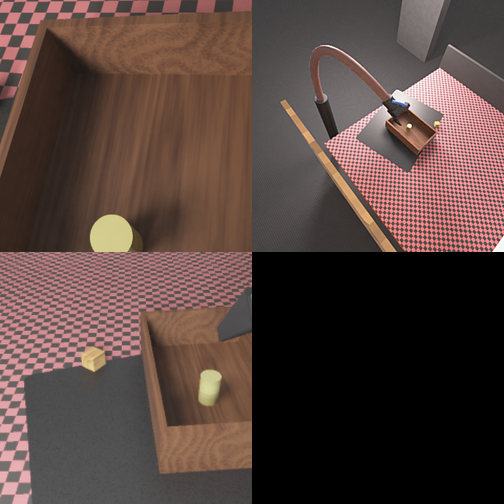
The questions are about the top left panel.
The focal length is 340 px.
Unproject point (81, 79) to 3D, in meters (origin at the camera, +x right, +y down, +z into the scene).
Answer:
(-0.040, -0.042, 0.309)

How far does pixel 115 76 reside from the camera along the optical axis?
0.995 feet

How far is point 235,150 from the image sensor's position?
254 mm

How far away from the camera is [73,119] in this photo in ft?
0.960

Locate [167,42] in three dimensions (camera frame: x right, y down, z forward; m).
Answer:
(0.030, -0.061, 0.256)

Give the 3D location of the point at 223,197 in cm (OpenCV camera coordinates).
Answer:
(6.6, 4.9, 24.1)

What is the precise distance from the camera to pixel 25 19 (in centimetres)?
36.6

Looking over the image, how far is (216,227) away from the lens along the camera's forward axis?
23.3 centimetres

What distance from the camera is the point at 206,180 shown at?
249 mm

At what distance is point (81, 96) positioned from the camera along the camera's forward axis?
0.301m

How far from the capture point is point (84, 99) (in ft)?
0.982

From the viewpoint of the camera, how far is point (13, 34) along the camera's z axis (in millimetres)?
359
